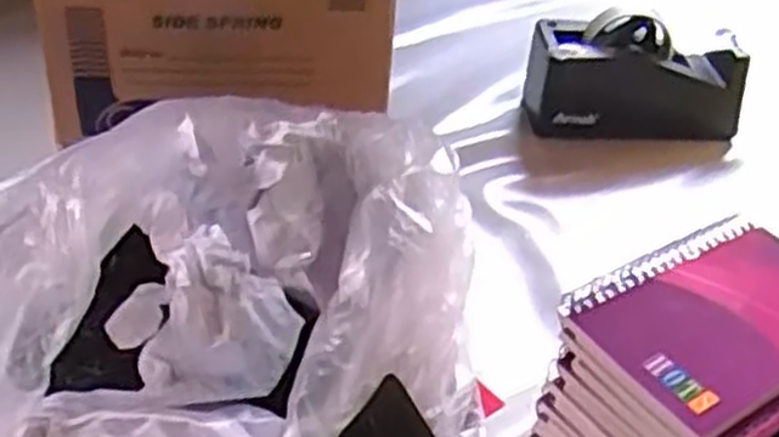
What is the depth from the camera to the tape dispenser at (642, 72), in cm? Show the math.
Edges: (525, 74), (747, 77)
Physical size across the line of sight ≈ 21.5 cm
Apparent size = √((747 − 525)² + (77 − 74)²) = 222 px
Focal length ≈ 940 px
Depth = focal length × physical size / apparent size = 940 × 21.5 / 222 = 91.0 cm
